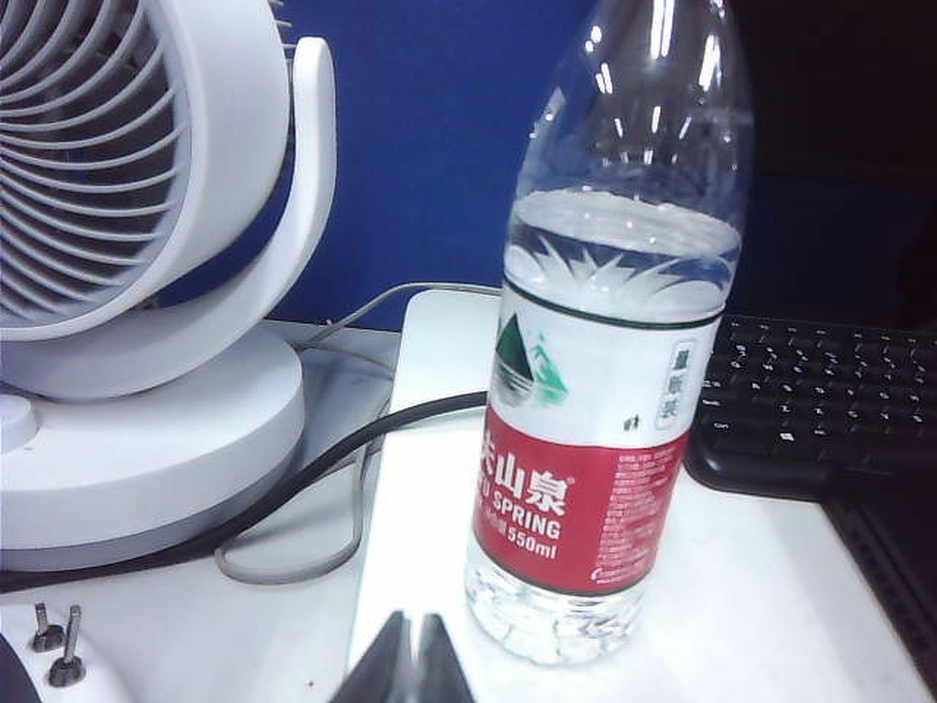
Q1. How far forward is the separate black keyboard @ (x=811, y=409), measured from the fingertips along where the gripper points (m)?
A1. The separate black keyboard @ (x=811, y=409) lies ahead of the gripper tips, along the gripper axis, by 0.229 m.

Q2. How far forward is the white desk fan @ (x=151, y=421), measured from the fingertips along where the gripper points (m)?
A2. The white desk fan @ (x=151, y=421) lies ahead of the gripper tips, along the gripper axis, by 0.196 m.

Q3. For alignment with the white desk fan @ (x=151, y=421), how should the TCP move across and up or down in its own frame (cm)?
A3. The sideways and vertical offset from the gripper's axis to the white desk fan @ (x=151, y=421) is 14.9 cm left and 10.2 cm down.

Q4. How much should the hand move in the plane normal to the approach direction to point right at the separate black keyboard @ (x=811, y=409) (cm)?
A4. In the gripper's frame, pointing the fingers straight at the separate black keyboard @ (x=811, y=409) calls for a shift of 18.0 cm right and 11.6 cm down.

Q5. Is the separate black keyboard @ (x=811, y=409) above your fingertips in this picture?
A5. Yes.

